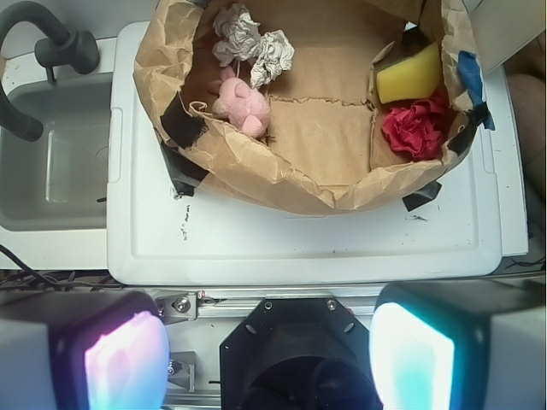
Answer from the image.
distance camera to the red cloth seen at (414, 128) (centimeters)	26.0
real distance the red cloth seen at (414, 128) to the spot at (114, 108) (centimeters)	31.0
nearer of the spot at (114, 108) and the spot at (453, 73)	spot at (453, 73)
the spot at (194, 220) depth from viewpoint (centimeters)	28.7
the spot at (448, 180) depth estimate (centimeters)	28.1
